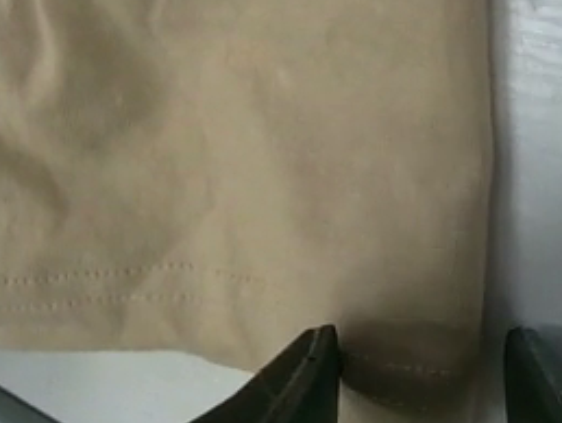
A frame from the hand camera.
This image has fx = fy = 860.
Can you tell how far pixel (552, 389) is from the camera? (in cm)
about 10.8 centimeters
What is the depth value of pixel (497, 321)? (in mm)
about 148 millimeters
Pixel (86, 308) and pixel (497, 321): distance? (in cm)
about 9.3 centimeters
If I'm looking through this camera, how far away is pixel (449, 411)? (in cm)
about 14.9 centimeters
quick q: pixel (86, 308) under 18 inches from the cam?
yes
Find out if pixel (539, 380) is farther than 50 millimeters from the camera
yes
